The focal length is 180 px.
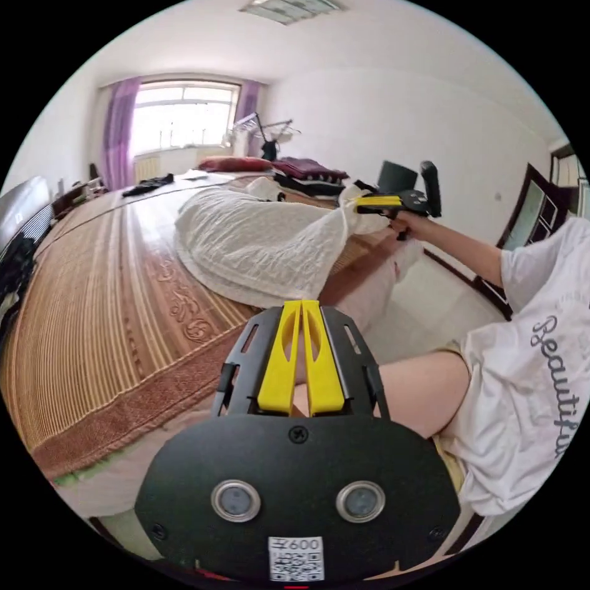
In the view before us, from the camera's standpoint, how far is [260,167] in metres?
1.57

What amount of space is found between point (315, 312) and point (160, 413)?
257 mm

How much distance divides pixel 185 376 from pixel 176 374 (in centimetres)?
1.6

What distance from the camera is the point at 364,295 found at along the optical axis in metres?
0.45

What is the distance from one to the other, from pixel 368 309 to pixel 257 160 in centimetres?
190.7

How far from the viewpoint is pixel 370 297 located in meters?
0.47

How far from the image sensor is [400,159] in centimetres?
186.5

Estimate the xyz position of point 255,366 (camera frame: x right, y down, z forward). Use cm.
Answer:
(-1.8, 3.2, 7.5)

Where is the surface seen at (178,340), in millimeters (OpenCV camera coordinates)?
(-192, 74, 246)

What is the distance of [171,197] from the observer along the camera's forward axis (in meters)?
0.76

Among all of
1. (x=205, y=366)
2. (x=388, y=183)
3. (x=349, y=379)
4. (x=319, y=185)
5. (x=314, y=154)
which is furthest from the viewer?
(x=314, y=154)

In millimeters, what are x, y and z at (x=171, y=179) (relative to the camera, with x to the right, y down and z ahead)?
(-1100, -1043, 1143)

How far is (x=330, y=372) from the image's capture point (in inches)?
2.88

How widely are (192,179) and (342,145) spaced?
256.7 centimetres

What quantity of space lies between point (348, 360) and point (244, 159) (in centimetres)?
204.9

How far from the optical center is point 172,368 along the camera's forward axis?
0.21m

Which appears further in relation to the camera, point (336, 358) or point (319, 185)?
point (319, 185)

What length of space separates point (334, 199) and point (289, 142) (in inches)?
127.40

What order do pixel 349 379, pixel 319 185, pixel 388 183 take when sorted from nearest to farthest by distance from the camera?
pixel 349 379, pixel 319 185, pixel 388 183

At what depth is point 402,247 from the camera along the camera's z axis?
66.5cm

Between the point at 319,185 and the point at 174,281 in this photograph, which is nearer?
the point at 174,281

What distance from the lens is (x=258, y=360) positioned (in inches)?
3.07

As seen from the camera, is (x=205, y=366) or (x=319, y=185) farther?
(x=319, y=185)
